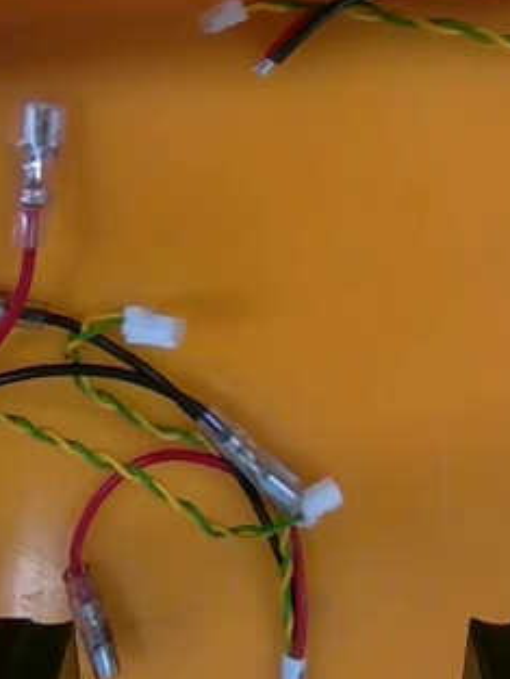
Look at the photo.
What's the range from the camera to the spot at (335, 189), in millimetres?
around 133 mm

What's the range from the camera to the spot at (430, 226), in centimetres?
around 13 cm

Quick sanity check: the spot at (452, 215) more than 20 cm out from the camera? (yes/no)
no

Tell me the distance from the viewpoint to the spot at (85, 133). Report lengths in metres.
around 0.13 m

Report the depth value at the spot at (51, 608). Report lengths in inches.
around 7 in

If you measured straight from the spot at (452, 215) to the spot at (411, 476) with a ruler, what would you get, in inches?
around 2 in

